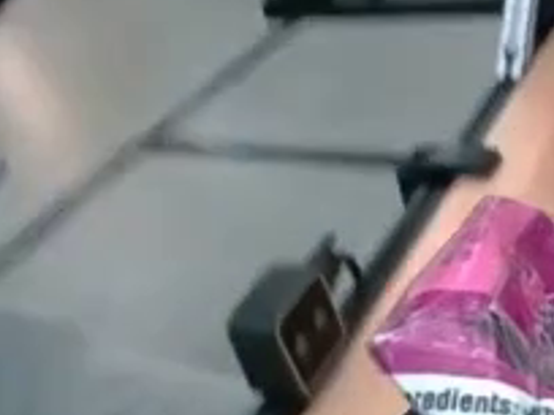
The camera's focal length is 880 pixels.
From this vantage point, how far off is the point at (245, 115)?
From the lens, the point at (245, 115) is about 9.3 ft away.

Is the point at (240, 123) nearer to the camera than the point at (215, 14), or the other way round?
Measured from the camera, the closer of the point at (215, 14) and the point at (240, 123) is the point at (240, 123).

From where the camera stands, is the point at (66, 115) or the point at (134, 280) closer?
Comparing the point at (66, 115) and the point at (134, 280), the smaller distance from the camera belongs to the point at (134, 280).

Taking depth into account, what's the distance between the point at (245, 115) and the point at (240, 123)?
Going straight from the point at (245, 115) to the point at (240, 123) covers 0.2 ft.

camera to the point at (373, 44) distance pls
Along the camera's viewing axis, the point at (373, 44) is 10.2 ft out.

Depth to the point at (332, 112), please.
The camera sees the point at (332, 112) at a depth of 8.9 ft.

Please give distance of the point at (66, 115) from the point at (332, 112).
distance from the point at (66, 115) to the point at (332, 112) is roughly 3.3 ft

